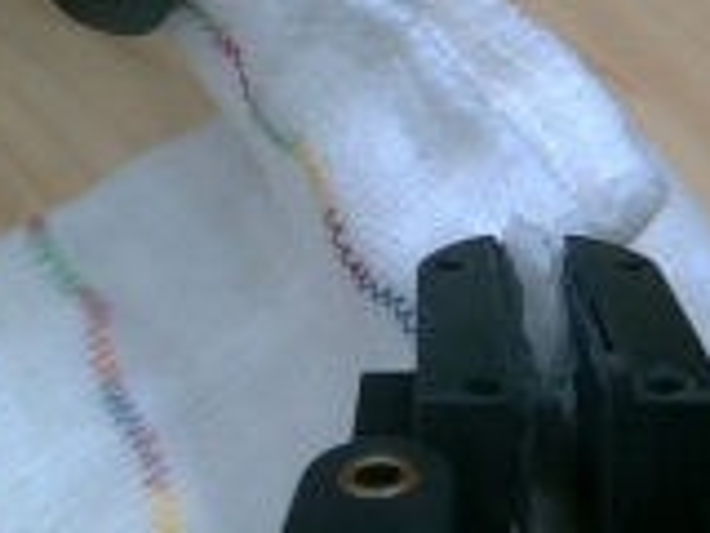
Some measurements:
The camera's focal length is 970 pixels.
(1) What's the distance from my viewpoint to the cloth at 401,95? Use centimetres. Leave out the unit.
Solution: 11.5
(2) Estimate the distance from the camera to the spot at pixel 592,210. Use centimetres. Leave out the unit.
Solution: 10.3
(3) Is the spot at pixel 512,455 further back in the scene than the spot at pixel 530,242?
Solution: no
(4) distance camera the spot at pixel 512,486
Use centimetres. Leave out the unit.
Solution: 7.5
(5) In terms of depth, which comes first from the camera: the spot at pixel 627,370 or the spot at pixel 82,77?
Solution: spot at pixel 627,370
(6) Give an estimate of the distance between the cloth at 401,95 and the spot at pixel 627,370. Use centimetres. Leave out the unit.
Solution: 5.1
(7) the depth at the spot at pixel 663,406? Use centimetres. Leave out the unit.
Solution: 7.3
